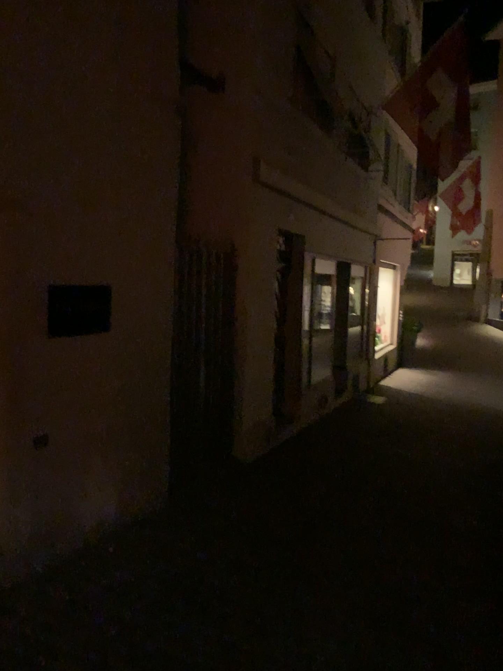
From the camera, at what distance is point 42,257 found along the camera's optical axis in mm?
3088

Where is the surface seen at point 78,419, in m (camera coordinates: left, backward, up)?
(1.07, -3.48, -0.57)

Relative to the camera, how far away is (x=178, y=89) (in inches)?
158

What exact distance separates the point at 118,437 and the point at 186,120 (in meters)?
2.38

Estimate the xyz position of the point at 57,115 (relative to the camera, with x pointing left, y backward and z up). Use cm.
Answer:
(107, -307, 118)

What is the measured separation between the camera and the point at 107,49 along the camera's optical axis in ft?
11.1

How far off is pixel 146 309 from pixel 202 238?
1011 millimetres

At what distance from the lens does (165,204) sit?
404cm

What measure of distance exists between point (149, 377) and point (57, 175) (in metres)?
1.59

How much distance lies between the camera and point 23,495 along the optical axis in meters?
3.13

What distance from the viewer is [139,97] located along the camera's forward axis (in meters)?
3.70

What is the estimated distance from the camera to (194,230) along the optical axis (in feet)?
15.1

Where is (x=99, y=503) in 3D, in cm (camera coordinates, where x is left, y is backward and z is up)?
(101, -371, -117)

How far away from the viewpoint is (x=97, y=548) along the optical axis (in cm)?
346

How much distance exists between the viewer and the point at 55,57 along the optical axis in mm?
3008
